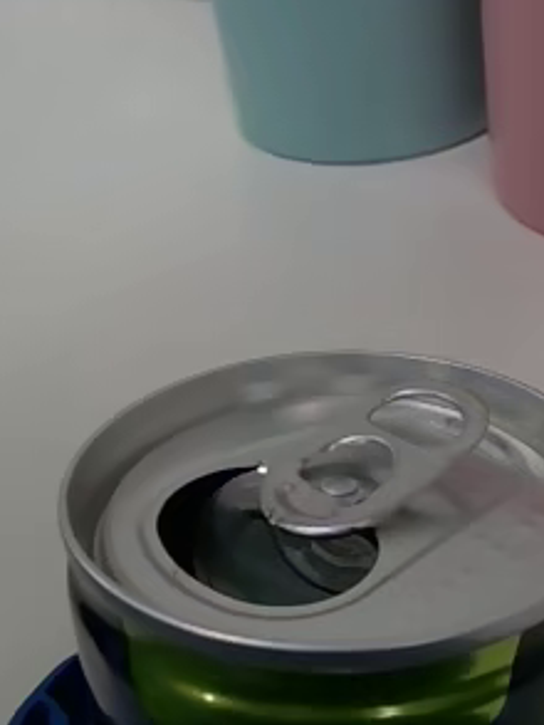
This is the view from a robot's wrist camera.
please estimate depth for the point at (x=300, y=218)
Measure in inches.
16.8 inches.
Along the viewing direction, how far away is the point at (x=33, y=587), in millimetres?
277 millimetres.
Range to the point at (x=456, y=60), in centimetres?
44.1 centimetres.
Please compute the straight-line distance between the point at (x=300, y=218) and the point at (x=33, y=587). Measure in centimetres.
21.1 centimetres.
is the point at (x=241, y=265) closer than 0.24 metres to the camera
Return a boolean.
False
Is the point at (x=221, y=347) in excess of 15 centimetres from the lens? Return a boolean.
True
